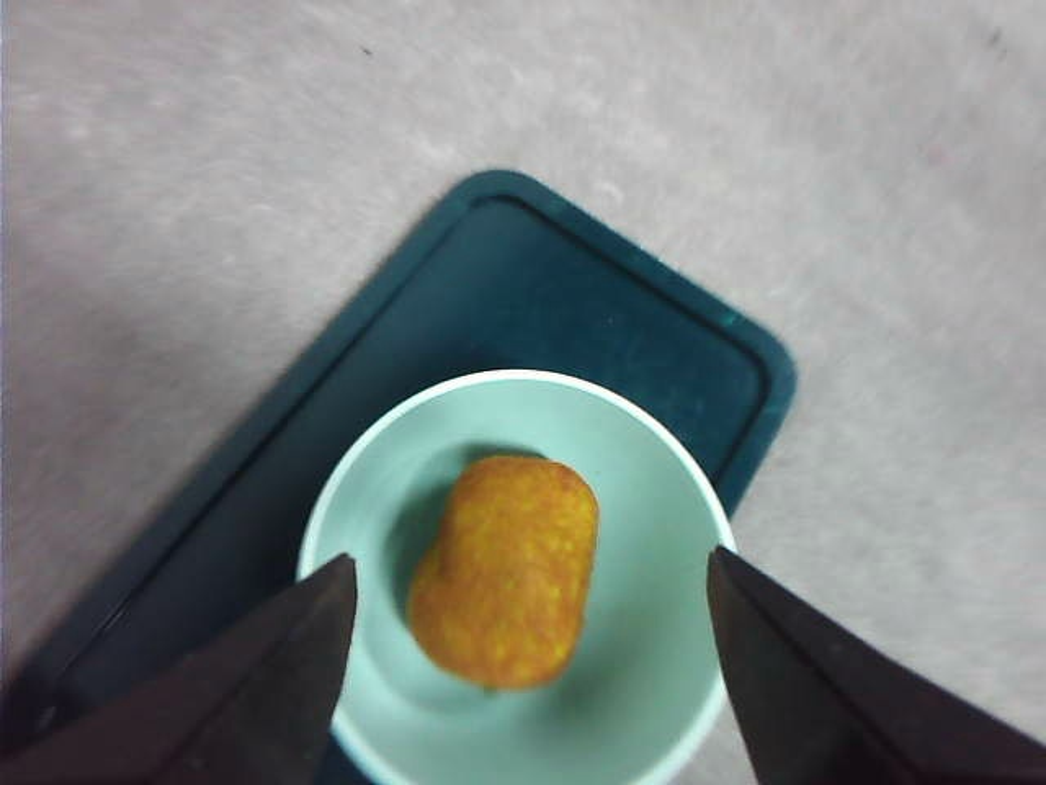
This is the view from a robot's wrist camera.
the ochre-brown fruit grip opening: 5.1 centimetres
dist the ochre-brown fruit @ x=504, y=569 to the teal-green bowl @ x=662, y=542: 5.6 centimetres
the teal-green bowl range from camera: 23.6 centimetres
